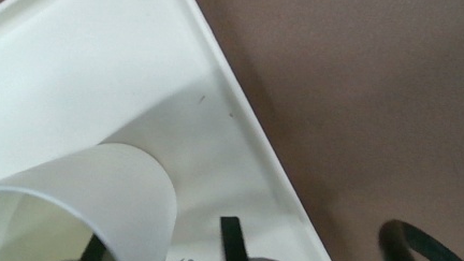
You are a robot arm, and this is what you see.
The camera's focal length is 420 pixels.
<question>From the tips of the fingers, how far forward along the approach axis is the tray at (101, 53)? Reply in plain English.</question>
<answer>Along where the gripper points, the separation between its tips and the tray is 1.6 inches.</answer>
<question>For the next grasp on the tray, shift left or shift right? Reply in plain English.</question>
<answer>To reach the tray, the hand has to go left.</answer>
<question>In the camera's picture, would you move the gripper up or down to point at the tray? Reply in plain English.</question>
<answer>To line up on the tray, the camera view shows the gripper should go up.</answer>
